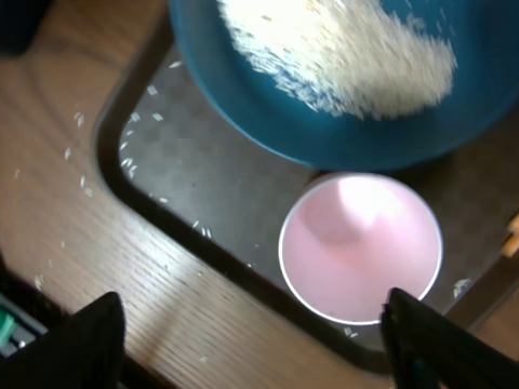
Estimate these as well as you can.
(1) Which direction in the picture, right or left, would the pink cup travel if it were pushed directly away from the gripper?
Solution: right
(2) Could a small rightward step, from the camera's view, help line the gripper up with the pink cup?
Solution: yes
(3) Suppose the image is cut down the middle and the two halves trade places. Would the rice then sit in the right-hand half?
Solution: no
